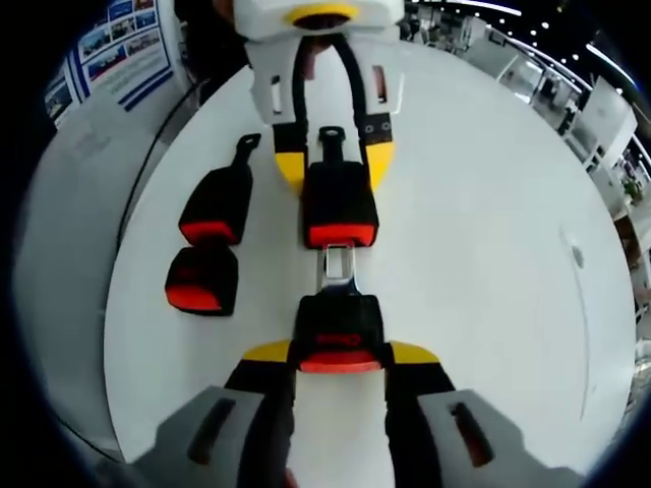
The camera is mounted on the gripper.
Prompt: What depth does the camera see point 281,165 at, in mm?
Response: 148

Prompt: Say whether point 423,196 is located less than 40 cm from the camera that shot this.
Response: yes

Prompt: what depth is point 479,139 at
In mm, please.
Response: 245

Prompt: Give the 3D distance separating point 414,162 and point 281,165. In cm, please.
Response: 14.2

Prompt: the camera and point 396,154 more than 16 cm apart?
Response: yes

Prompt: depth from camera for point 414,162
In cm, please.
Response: 20.5

